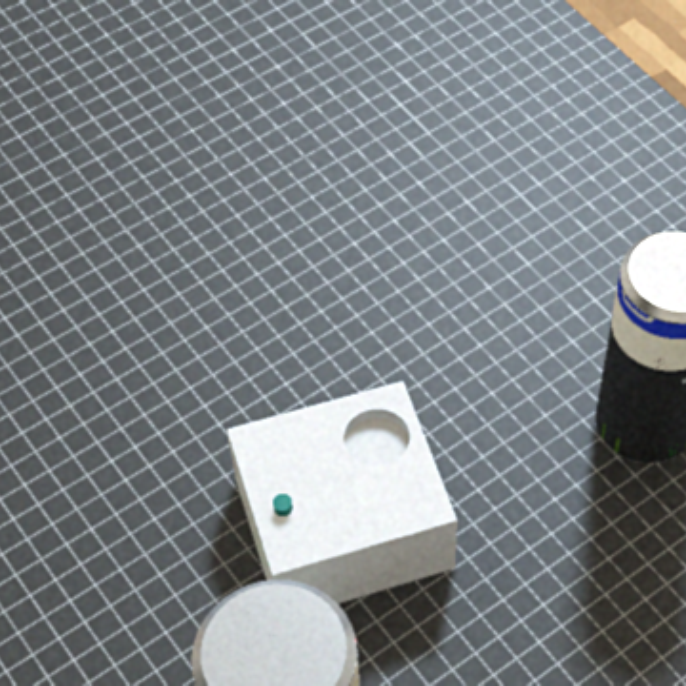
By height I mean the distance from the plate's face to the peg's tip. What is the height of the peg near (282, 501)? About 0.6 centimetres.
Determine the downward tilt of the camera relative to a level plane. About 55 deg.
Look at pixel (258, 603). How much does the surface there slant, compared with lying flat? About 0 deg.
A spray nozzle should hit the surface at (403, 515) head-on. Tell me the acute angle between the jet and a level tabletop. About 90 deg.
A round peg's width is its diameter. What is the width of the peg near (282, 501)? About 0.9 centimetres.
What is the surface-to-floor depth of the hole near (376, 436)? About 0.9 centimetres.
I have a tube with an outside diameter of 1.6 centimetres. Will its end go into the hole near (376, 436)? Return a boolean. True
